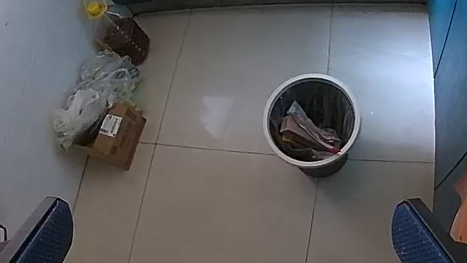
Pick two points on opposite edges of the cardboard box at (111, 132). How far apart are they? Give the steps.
Real size ~ 20.6 cm
Edge pixels: (101, 159), (123, 104)
Size in the image = sqrt((123 - 101)**2 + (159 - 104)**2) = 59 px
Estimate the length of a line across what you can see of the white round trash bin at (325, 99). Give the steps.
Real size ~ 25.3 cm
Edge pixels: (290, 163), (333, 77)
Size in the image = sqrt((333 - 290)**2 + (163 - 77)**2) = 96 px
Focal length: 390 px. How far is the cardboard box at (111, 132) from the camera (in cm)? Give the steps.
Depth = focal length * real size / size in the image = 390 * 20.6 / 59 = 136.2 cm
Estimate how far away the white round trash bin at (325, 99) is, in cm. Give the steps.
Depth = focal length * real size / size in the image = 390 * 25.3 / 96 = 102.8 cm
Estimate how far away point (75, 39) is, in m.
1.352
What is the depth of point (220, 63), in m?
1.444
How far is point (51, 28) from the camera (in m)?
1.235
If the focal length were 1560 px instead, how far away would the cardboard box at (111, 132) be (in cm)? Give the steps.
Depth = focal length * real size / size in the image = 1560 * 20.6 / 59 = 544.7 cm
